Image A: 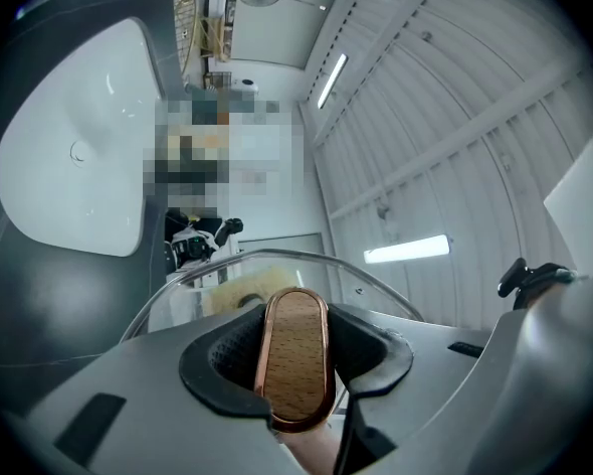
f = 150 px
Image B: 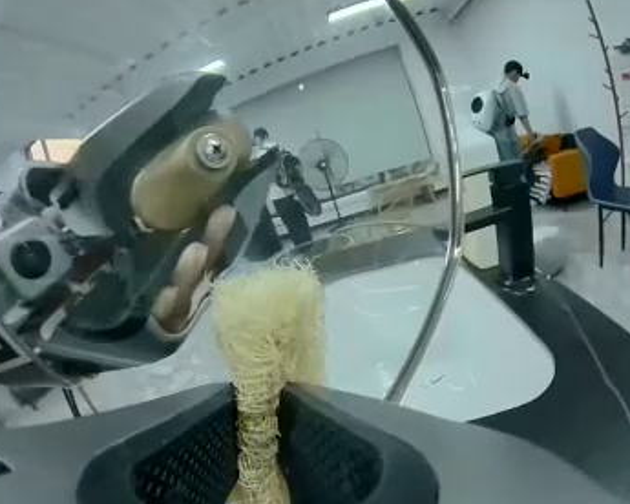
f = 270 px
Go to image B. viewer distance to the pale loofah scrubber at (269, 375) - 0.09 m
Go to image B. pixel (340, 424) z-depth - 0.07 m
